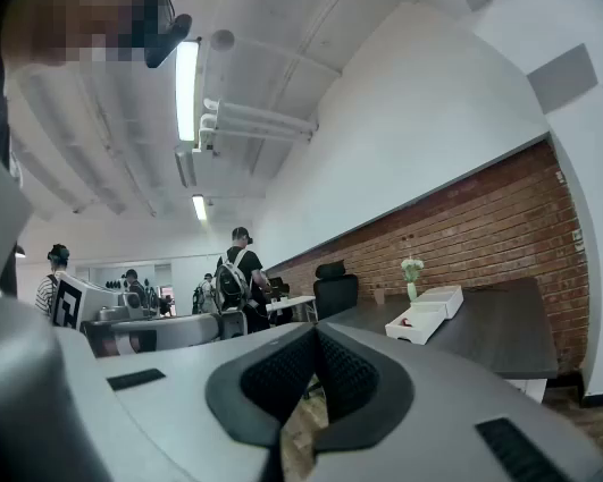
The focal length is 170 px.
Prompt: how far away is the surface at column 252, row 211 from the camera in this shot
In inches, please.
Response: 199.9in.

Prompt: what's the real distance the box @ column 425, row 316 to the surface at column 308, row 115
In inches, please. If something is missing from the image, reply 'null'.
Response: 101.3in.

Prompt: closest to cam between the surface at column 438, row 182 and the surface at column 377, row 144?
Response: The surface at column 438, row 182.

